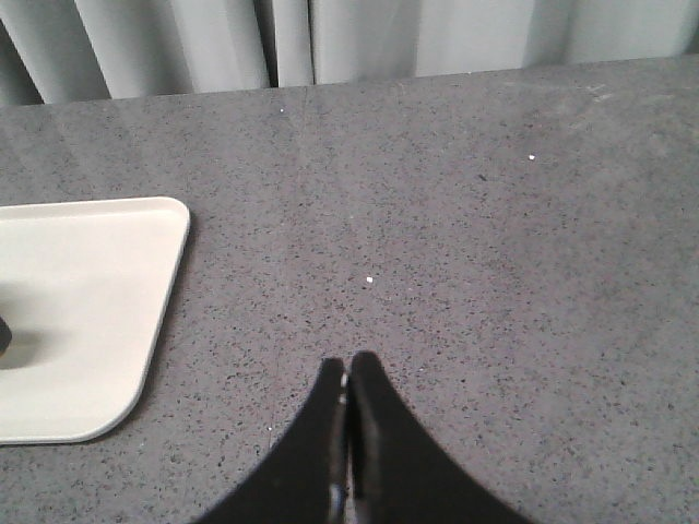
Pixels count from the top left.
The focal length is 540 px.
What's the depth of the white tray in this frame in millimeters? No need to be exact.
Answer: 422 millimetres
